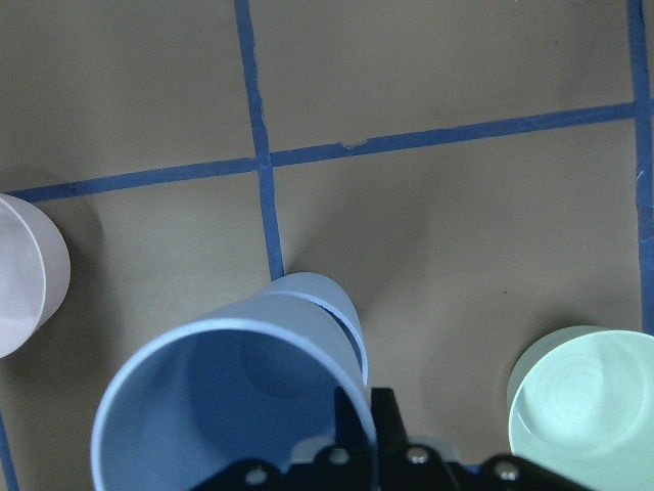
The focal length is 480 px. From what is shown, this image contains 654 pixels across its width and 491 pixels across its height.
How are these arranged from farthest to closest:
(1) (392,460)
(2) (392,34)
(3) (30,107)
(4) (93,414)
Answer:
1. (4) (93,414)
2. (3) (30,107)
3. (2) (392,34)
4. (1) (392,460)

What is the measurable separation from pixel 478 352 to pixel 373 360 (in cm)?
7.2

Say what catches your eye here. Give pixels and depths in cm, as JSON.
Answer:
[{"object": "held cup", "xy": [230, 404], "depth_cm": 21.2}]

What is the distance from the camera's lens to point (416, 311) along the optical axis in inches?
12.86

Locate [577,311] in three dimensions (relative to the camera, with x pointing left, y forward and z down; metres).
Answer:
(-0.166, 0.318, 0.044)

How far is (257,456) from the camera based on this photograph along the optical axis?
19.4cm

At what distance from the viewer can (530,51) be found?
29.6 centimetres

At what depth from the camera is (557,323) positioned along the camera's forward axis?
320 millimetres

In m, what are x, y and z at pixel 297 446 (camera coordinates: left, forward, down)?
(0.008, 0.124, 0.052)

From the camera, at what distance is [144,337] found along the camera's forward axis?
345mm

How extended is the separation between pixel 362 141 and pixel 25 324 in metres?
0.273

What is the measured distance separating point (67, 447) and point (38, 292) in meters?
0.124

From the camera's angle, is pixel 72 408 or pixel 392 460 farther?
pixel 72 408

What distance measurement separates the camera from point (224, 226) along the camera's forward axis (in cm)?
32.9

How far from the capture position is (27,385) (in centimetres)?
35.8

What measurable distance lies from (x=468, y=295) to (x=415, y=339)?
0.047 metres

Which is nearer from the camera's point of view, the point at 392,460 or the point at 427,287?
the point at 392,460

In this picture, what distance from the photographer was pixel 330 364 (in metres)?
0.140
